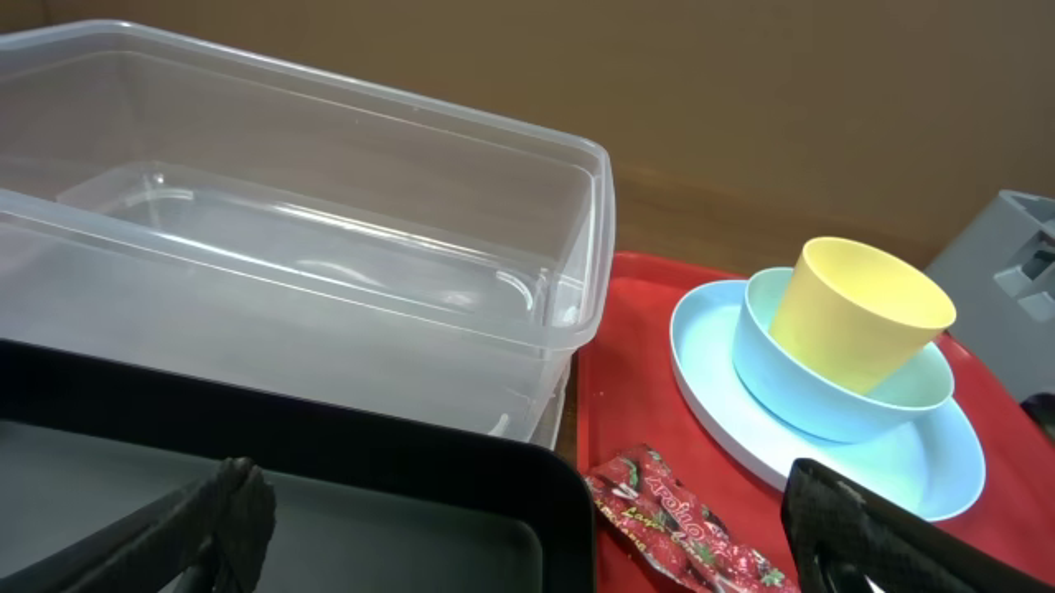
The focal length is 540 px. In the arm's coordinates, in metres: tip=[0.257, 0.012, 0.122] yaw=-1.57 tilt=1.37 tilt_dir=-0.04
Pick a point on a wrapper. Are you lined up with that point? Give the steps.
Wrapper: pixel (676, 519)
Going straight down, the gripper lands: below the image
Error right in the image ≈ 0.096 m
Error up in the image ≈ 0.075 m
Image right, in the arm's axes = (cos(yaw), sin(yaw)) = (cos(-1.57), sin(-1.57)) = (0.001, -1.000)
Image up, in the arm's axes = (-sin(yaw), cos(yaw)) = (1.000, 0.001)
Move = error right × image right + error up × image up = 0.096 × (0.001, -1.000) + 0.075 × (1.000, 0.001) = (0.075, -0.096) m
Goal = tip + move = (0.257, 0.012) + (0.075, -0.096) = (0.332, -0.084) m
Length of the move = √(0.075² + (-0.096)²) = 0.122 m
Lined up (within 0.02 m)? 0.122 ≥ 0.02, so no
